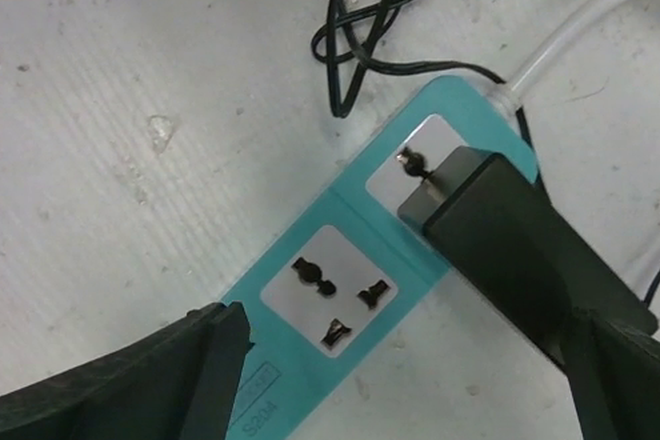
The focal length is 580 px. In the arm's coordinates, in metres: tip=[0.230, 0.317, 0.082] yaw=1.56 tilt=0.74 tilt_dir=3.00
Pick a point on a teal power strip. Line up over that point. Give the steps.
Teal power strip: at (318, 332)
Spot straight below the gripper: (388, 282)
Offset right in the image: about -0.023 m
Offset up in the image: about -0.016 m
Image right, in the arm's axes = (cos(yaw), sin(yaw)) = (cos(1.56), sin(1.56)) = (0.011, 1.000)
Image up, in the arm's axes = (-sin(yaw), cos(yaw)) = (-1.000, 0.011)
Move = offset right * image right + offset up * image up = -0.023 * (0.011, 1.000) + (-0.016) * (-1.000, 0.011) = (0.016, -0.023) m
Target = tip + move = (0.230, 0.317) + (0.016, -0.023) = (0.246, 0.294) m
Distance to move = sqrt(0.016^2 + (-0.023)^2) = 0.028 m
Lined up before the move (within 0.02 m)? 0.028 >= 0.02, so no
